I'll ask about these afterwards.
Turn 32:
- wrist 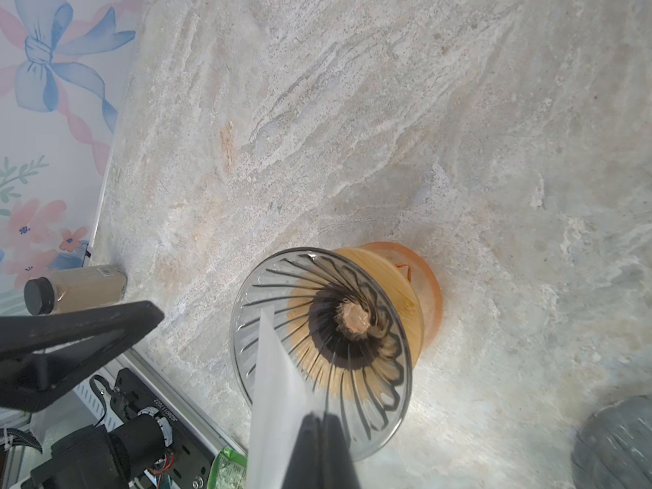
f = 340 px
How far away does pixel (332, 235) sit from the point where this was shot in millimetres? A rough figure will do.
343mm
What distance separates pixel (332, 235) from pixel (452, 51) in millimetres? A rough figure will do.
186mm
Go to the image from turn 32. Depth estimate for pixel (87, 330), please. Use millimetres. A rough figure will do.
123mm
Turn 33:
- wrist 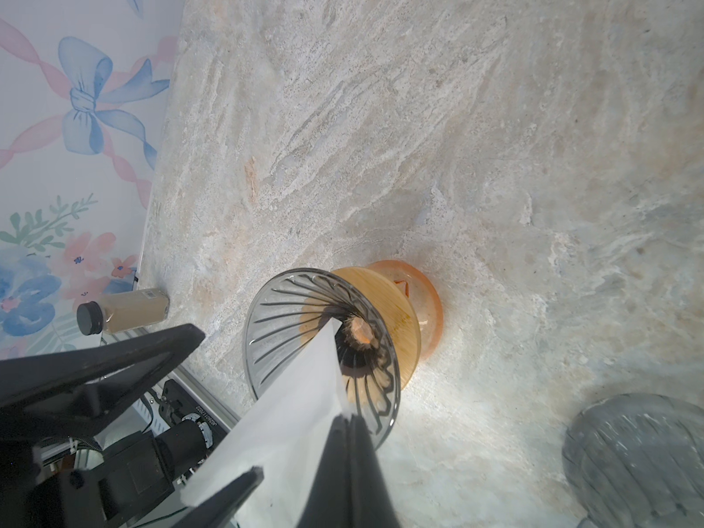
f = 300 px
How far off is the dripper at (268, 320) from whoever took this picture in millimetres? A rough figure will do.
201mm
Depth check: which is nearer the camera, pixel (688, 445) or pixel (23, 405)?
pixel (23, 405)
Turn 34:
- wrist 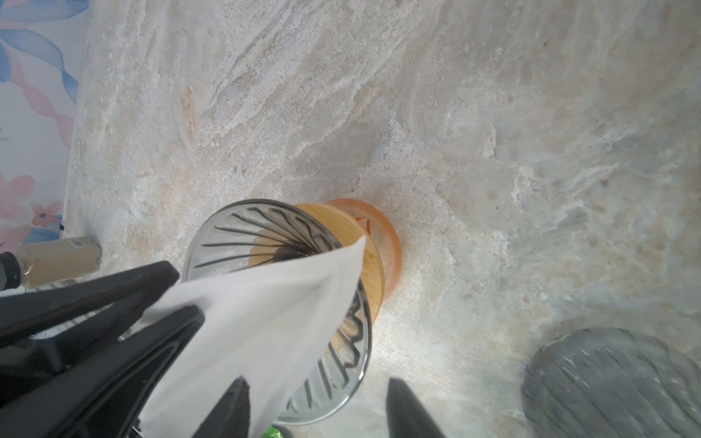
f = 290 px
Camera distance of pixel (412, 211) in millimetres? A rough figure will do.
271mm
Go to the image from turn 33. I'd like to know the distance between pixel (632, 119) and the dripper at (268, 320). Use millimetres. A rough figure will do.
298mm
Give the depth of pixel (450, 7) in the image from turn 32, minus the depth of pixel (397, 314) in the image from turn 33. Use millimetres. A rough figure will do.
75mm
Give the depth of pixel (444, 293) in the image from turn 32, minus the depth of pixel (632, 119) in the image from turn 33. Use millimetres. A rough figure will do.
79mm
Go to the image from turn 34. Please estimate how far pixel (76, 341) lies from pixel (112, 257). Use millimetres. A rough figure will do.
365mm
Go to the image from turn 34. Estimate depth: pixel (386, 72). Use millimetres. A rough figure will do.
266mm
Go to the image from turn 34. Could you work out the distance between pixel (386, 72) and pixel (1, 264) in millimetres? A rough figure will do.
475mm
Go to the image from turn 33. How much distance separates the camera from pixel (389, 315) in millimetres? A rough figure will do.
210mm
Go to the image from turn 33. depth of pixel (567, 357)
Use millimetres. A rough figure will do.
251mm
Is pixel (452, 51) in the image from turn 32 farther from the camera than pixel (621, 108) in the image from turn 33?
yes
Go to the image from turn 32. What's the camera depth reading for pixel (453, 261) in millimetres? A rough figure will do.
295mm
